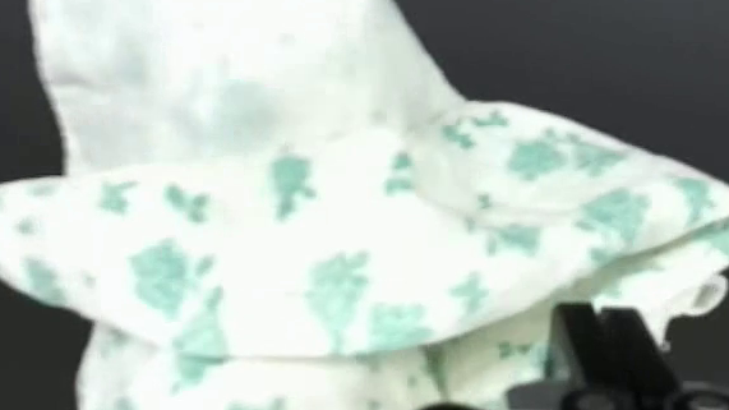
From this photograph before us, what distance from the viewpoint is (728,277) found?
0.39 meters

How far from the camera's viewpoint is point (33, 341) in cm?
41.5

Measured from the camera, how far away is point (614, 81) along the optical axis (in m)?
0.38

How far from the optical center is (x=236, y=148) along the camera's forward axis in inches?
6.94

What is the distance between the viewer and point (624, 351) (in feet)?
0.47

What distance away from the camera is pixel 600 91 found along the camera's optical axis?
38.5 cm

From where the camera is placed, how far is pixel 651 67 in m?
0.38

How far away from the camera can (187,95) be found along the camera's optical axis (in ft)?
0.57

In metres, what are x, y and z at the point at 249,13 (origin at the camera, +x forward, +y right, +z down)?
(0.172, -0.020, -0.034)

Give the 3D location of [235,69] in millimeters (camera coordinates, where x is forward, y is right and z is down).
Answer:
(171, -23, -24)

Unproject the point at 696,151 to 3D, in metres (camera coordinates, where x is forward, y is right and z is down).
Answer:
(0.385, 0.139, -0.022)

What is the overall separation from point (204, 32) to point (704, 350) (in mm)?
299

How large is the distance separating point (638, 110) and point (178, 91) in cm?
25.8

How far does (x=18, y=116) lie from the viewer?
0.40 meters
